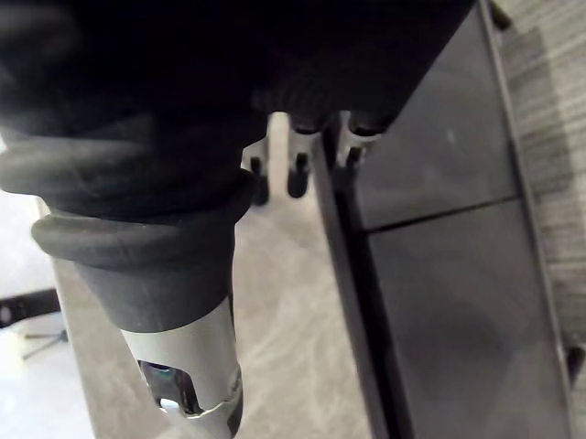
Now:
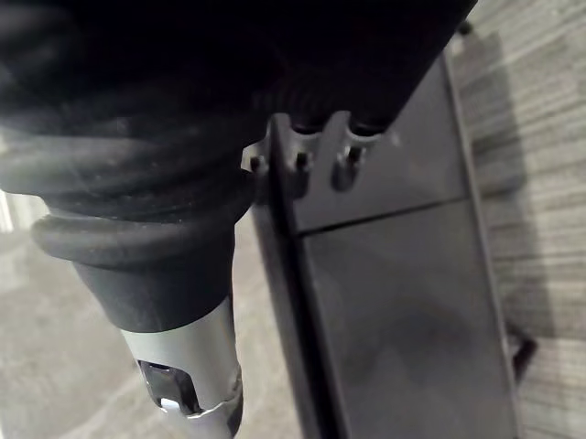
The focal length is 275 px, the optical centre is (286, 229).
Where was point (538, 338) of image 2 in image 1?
[583, 345]
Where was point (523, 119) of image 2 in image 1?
[568, 115]
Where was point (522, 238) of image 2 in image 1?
[568, 239]
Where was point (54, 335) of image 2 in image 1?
hidden
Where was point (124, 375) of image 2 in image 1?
hidden
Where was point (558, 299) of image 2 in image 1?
out of view
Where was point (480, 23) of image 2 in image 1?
[519, 17]
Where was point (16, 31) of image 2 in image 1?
on the gripper
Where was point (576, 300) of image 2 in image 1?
out of view
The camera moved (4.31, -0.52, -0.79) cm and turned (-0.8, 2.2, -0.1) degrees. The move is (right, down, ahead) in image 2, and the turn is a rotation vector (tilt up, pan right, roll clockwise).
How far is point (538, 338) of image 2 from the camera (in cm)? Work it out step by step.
In image 1: (583, 345)
Lens distortion: too large to triangulate
Estimated depth: about 51.1 cm
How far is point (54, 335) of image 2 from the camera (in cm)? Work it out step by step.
In image 1: hidden, so can't triangulate
Estimated depth: about 13.9 cm
